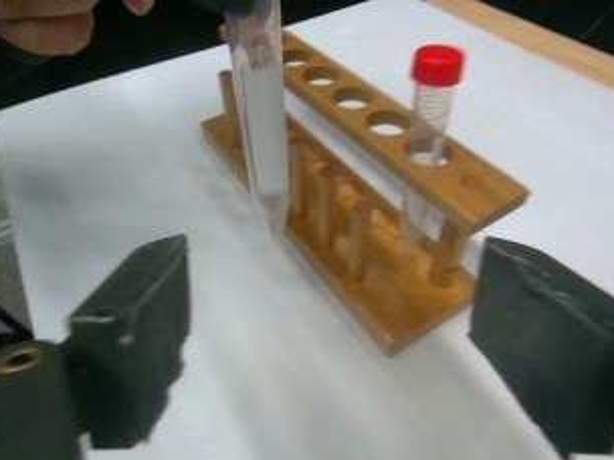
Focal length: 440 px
Prompt: gripper aperture needed for the red cap? Measure in inches. Just the number.
Response: 0.8

Prompt: the wooden rack vs the red cap, which is further away
Response: wooden rack

